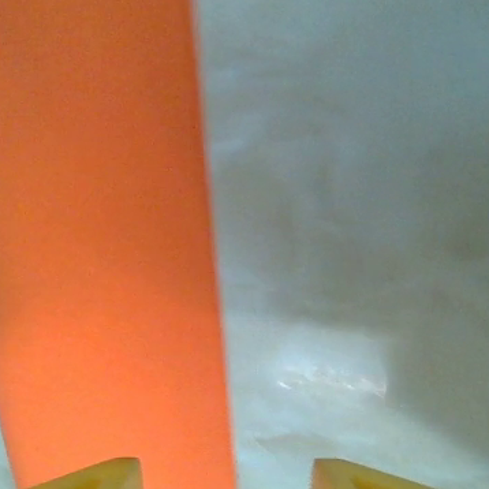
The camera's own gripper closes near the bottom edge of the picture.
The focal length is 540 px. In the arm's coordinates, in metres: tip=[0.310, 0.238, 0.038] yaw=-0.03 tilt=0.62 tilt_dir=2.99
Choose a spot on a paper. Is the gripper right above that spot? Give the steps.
Paper: pixel (82, 220)
Spot straight below the gripper: (304, 406)
Error right in the image ≈ -0.063 m
Error up in the image ≈ 0.031 m
Image right, in the arm's axes = (cos(yaw), sin(yaw)) = (cos(-0.03), sin(-0.03)) = (1.000, -0.030)
Image up, in the arm's axes = (-sin(yaw), cos(yaw)) = (0.030, 1.000)
Move = error right × image right + error up × image up = -0.063 × (1.000, -0.030) + 0.031 × (0.030, 1.000) = (-0.062, 0.033) m
Target = tip + move = (0.310, 0.238) + (-0.062, 0.033) = (0.248, 0.271) m
Distance to move = √((-0.062)² + 0.033²) = 0.070 m
Lined up (within 0.02 m)? 0.070 ≥ 0.02, so no
